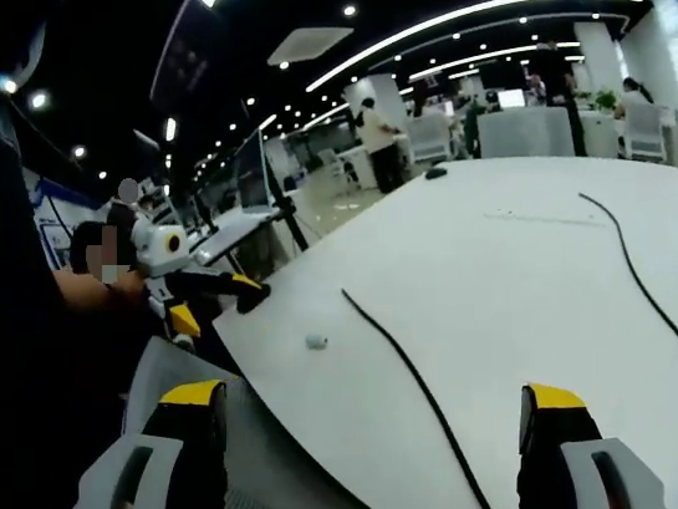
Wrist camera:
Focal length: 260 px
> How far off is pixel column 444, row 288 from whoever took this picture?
The camera is 39.1 cm from pixel column 444, row 288.
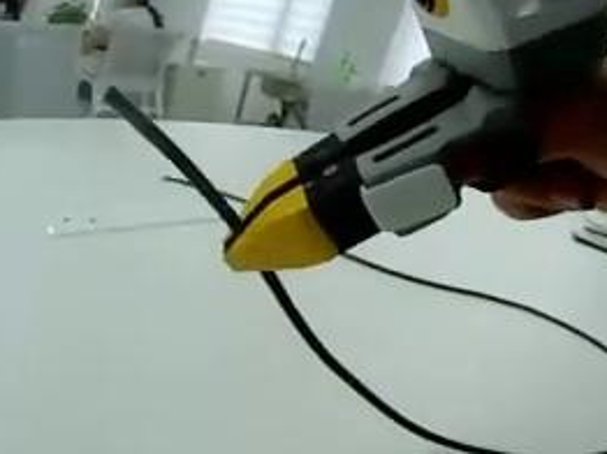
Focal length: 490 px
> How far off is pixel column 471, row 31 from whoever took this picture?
The camera is 16.0 cm from pixel column 471, row 31.
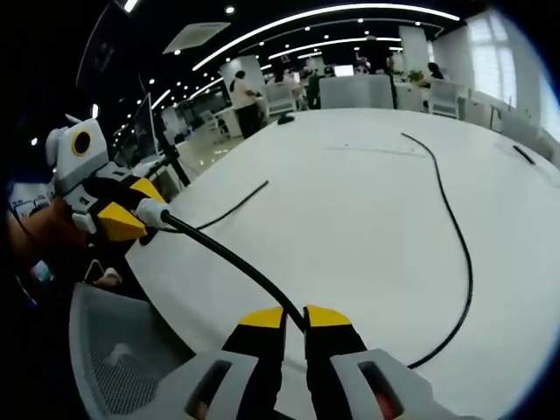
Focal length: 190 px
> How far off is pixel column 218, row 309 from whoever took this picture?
The camera is 23.2 cm from pixel column 218, row 309.
